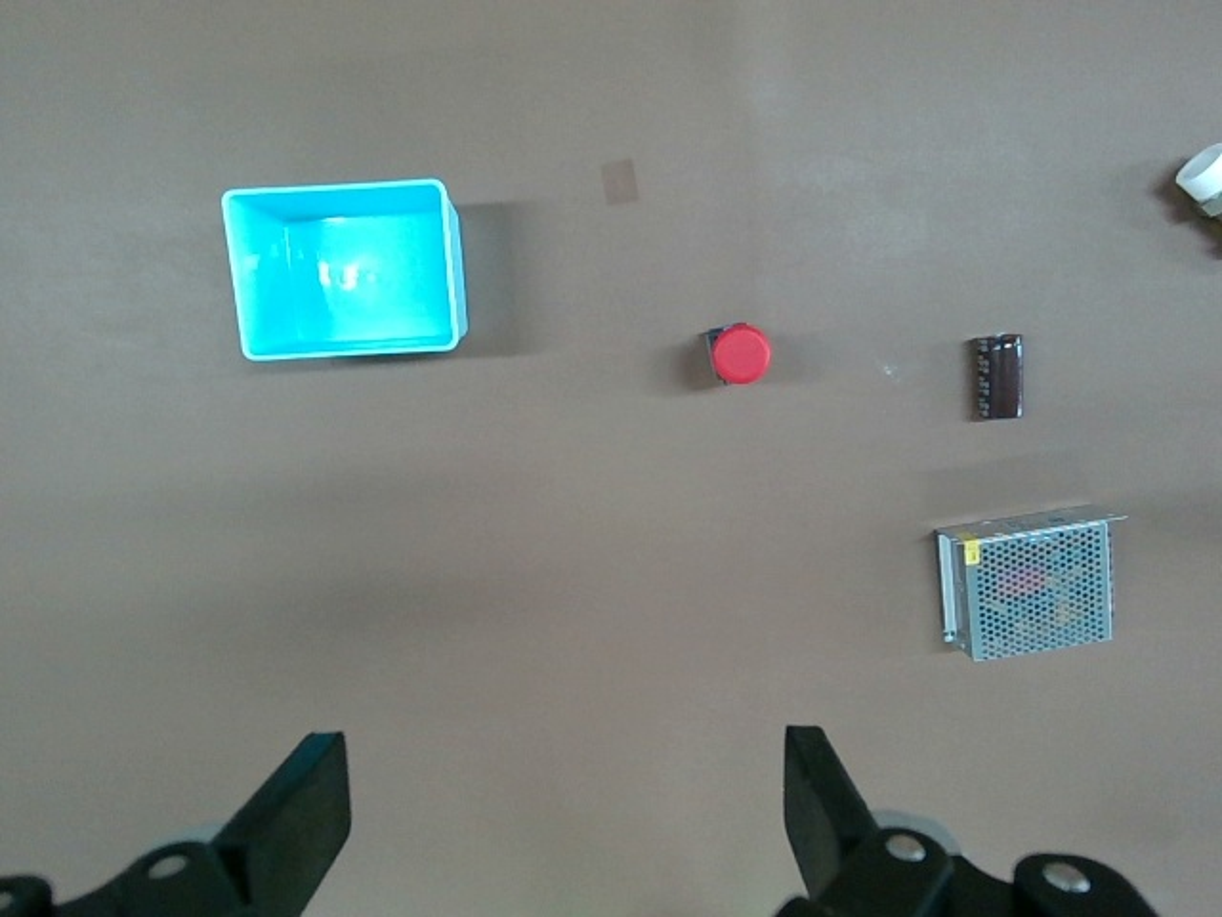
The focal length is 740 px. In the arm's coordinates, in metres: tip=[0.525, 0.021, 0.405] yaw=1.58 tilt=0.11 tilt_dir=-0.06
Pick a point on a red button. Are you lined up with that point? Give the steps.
Red button: at (739, 352)
Spot straight below the gripper: (607, 442)
Error right in the image ≈ 0.090 m
Error up in the image ≈ 0.070 m
Image right, in the arm's axes = (cos(yaw), sin(yaw)) = (cos(1.58), sin(1.58)) = (-0.009, 1.000)
Image up, in the arm's axes = (-sin(yaw), cos(yaw)) = (-1.000, -0.009)
Move = error right × image right + error up × image up = 0.090 × (-0.009, 1.000) + 0.070 × (-1.000, -0.009) = (-0.071, 0.089) m
New position = tip + move = (0.525, 0.021) + (-0.071, 0.089) = (0.454, 0.110) m
Length of the move = √((-0.071)² + 0.089²) = 0.114 m
Lined up (within 0.02 m)? 0.114 ≥ 0.02, so no
